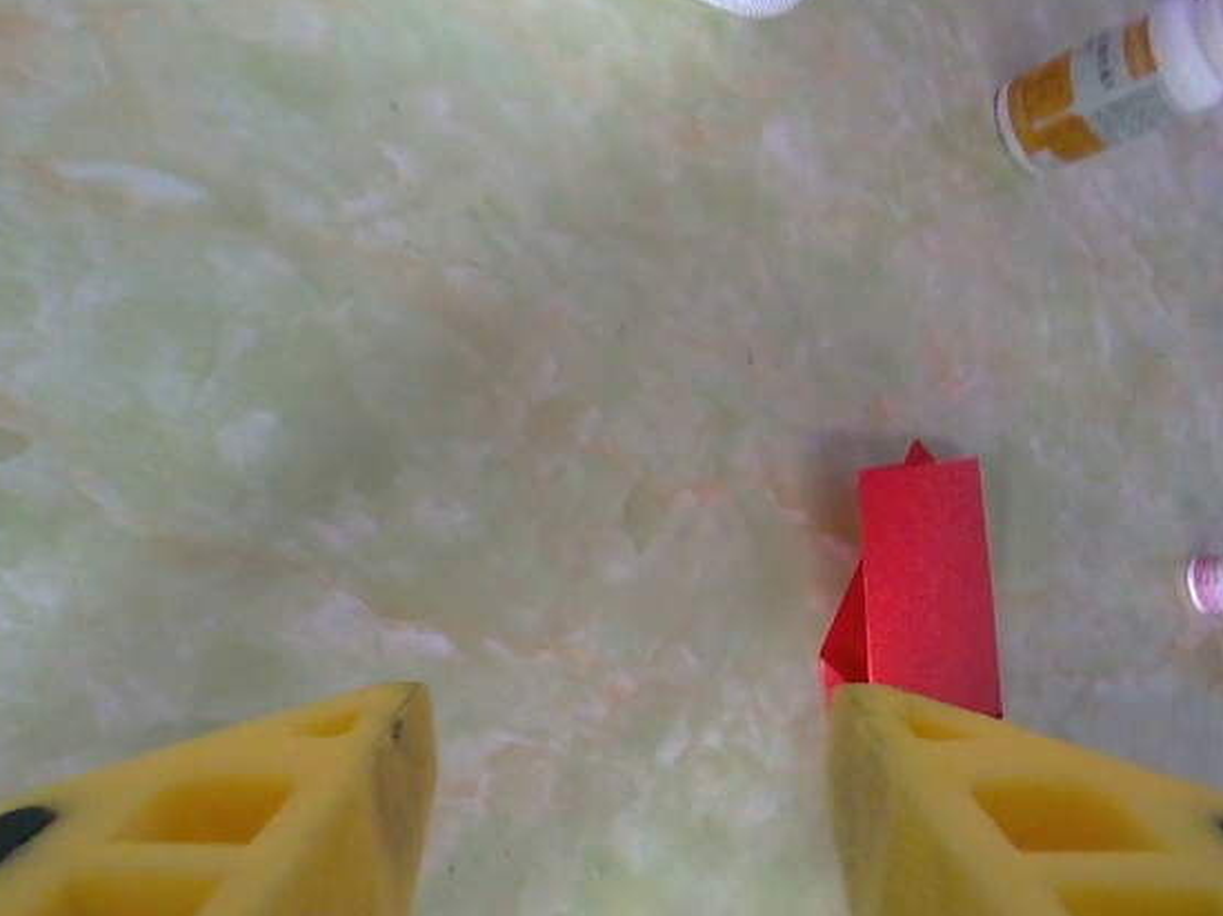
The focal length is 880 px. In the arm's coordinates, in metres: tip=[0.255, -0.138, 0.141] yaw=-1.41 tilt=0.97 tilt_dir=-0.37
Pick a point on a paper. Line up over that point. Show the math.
Paper: at (926, 590)
Going straight down, the gripper lands at: (290, 657)
Error right in the picture ≈ 0.189 m
Error up in the picture ≈ 0.023 m
Picture right, in the arm's axes = (cos(yaw), sin(yaw)) = (cos(-1.41), sin(-1.41)) = (0.160, -0.987)
Picture up, in the arm's axes = (-sin(yaw), cos(yaw)) = (0.987, 0.160)
Move = error right * picture right + error up * picture up = 0.189 * (0.160, -0.987) + 0.023 * (0.987, 0.160) = (0.053, -0.183) m
Goal = tip + move = (0.255, -0.138) + (0.053, -0.183) = (0.308, -0.321) m
Distance to move = sqrt(0.053^2 + (-0.183)^2) = 0.191 m
Already lined up (within 0.02 m)? 0.191 >= 0.02, so no
